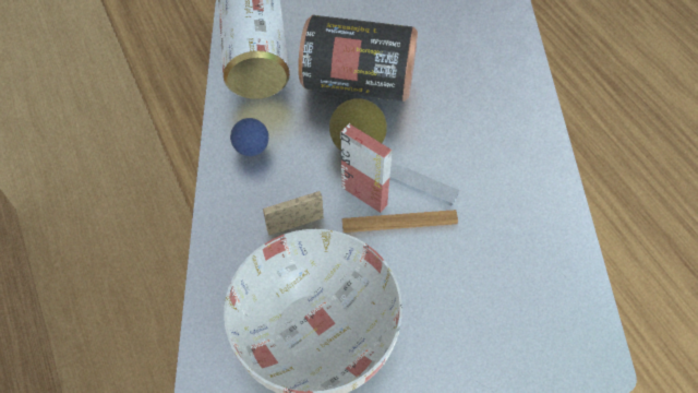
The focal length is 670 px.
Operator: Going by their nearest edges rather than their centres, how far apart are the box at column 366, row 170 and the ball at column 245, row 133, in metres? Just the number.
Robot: 0.082
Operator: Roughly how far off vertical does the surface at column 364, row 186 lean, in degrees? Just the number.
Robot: 0
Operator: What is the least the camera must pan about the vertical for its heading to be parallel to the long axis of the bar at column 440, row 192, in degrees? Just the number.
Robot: 62
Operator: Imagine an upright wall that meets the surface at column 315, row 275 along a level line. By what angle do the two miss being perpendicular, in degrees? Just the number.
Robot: 43
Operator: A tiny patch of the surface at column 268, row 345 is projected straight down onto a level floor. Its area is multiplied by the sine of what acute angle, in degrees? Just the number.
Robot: 55
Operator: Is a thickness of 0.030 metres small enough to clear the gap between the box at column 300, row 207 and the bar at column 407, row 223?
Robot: No.
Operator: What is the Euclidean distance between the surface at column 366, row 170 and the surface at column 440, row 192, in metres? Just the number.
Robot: 0.084
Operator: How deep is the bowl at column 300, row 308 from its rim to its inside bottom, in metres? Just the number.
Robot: 0.054
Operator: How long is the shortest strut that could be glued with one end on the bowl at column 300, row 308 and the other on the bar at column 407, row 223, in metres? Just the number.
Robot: 0.045
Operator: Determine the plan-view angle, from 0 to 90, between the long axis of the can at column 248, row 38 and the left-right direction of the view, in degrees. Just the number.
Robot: 81
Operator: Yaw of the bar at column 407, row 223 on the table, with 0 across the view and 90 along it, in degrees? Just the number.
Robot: 5
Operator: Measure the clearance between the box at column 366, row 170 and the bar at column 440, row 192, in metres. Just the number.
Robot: 0.023
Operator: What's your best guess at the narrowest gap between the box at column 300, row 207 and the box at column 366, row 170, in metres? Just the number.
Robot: 0.033
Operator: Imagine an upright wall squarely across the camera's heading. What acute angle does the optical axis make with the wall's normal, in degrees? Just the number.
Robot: 56
